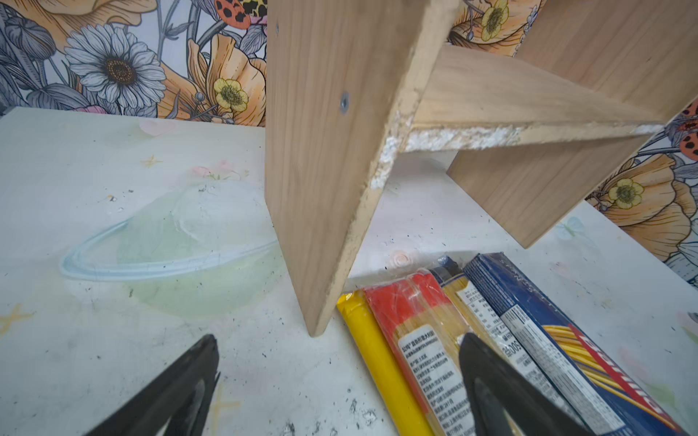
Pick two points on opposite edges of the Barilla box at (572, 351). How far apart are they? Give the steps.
Physical size ≈ 5.3 cm
Opposite edges: (548, 377), (587, 337)
Size in pixels = √((587 - 548)² + (377 - 337)²) = 56 px
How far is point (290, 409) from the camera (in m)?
0.203
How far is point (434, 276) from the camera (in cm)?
28.1
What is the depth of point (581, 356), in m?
0.218
